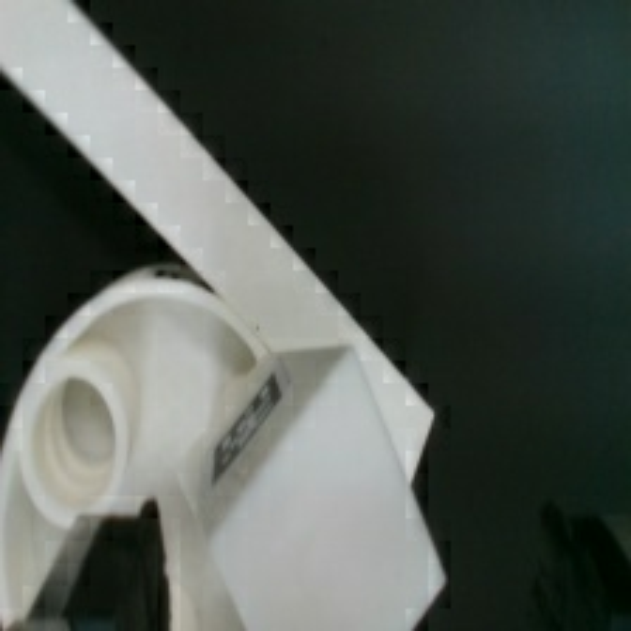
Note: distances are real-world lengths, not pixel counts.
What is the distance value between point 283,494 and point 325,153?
107 mm

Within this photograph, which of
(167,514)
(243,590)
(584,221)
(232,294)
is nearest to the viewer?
(243,590)

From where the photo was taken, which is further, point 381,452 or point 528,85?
point 528,85

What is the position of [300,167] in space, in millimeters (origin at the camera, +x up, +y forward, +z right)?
(32, 177, -8)

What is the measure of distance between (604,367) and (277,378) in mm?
170

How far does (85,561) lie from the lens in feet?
0.231

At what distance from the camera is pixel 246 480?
89 millimetres

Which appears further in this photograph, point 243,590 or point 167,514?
point 167,514

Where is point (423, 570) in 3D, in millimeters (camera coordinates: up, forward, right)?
(-30, 93, 22)

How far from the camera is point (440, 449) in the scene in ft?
0.650

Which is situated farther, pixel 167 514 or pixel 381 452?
pixel 167 514

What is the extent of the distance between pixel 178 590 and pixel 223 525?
103 millimetres

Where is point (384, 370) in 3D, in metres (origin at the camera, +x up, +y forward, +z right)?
(-0.012, 0.159, 0.023)

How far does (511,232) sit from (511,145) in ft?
0.069

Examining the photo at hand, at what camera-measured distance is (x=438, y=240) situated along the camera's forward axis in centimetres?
18.9

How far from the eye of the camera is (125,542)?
0.073 metres

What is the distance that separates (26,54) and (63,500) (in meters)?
0.080

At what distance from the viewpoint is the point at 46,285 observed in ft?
0.541

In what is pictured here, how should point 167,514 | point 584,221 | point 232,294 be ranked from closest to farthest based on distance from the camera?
point 232,294, point 167,514, point 584,221

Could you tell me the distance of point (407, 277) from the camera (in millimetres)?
188

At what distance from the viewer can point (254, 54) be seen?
0.558ft

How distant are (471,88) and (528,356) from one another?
72 millimetres

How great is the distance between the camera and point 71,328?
14.0cm
